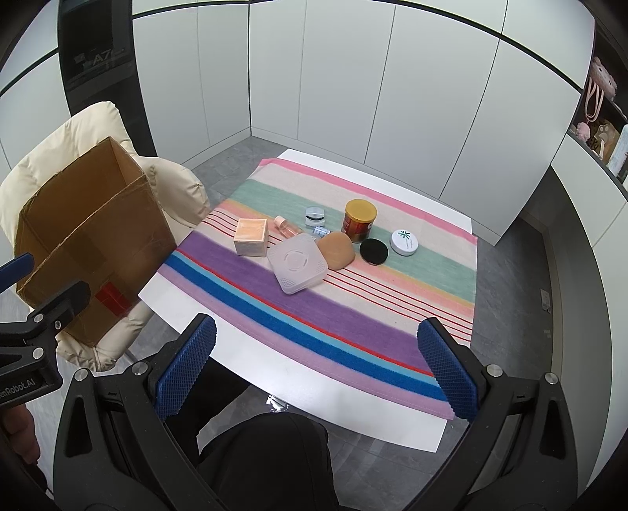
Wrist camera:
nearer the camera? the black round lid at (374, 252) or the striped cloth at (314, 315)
The striped cloth
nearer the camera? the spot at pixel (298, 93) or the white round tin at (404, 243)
The white round tin at (404, 243)
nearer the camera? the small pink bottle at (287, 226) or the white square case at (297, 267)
The white square case
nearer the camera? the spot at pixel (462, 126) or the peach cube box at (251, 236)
The peach cube box at (251, 236)
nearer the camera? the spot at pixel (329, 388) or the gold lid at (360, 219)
The spot at pixel (329, 388)
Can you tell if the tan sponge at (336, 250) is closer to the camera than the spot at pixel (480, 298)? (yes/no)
Yes
